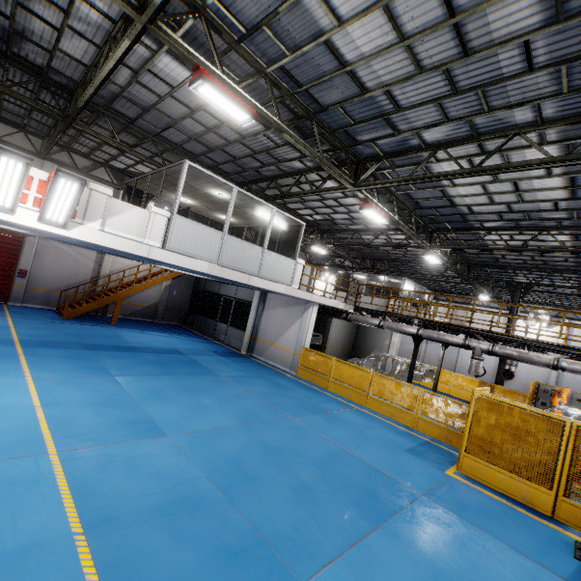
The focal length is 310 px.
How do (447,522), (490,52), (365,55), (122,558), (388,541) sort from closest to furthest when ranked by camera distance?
(122,558), (388,541), (447,522), (490,52), (365,55)

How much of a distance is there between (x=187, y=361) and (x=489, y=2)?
44.9 feet

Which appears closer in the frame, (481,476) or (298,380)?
(481,476)

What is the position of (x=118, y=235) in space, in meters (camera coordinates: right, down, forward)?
(-4.97, -1.57, 8.86)

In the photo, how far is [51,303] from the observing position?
17.7 metres

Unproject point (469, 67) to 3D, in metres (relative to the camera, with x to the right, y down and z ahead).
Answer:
(3.82, -4.77, 6.72)

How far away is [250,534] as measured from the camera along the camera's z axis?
4.42 metres

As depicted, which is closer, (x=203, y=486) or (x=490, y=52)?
(x=203, y=486)

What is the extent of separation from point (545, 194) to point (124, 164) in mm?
20111

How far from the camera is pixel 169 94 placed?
9.99m

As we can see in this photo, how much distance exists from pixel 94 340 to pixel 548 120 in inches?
666

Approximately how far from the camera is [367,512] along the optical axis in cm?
558

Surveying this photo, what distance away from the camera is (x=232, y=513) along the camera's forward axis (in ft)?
15.5

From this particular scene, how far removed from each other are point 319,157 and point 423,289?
18.8 metres

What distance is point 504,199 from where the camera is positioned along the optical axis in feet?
39.4

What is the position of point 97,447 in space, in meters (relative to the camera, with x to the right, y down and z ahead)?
(-3.56, 2.90, 5.62)

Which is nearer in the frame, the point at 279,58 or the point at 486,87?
the point at 486,87

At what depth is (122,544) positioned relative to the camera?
376 cm

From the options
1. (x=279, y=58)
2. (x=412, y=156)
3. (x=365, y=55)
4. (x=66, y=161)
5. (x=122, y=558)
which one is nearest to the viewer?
(x=122, y=558)

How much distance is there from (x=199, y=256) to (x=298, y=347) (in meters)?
7.36

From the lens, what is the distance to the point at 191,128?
12.1 meters

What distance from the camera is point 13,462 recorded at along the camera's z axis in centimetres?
471

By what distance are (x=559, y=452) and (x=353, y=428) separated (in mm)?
5006
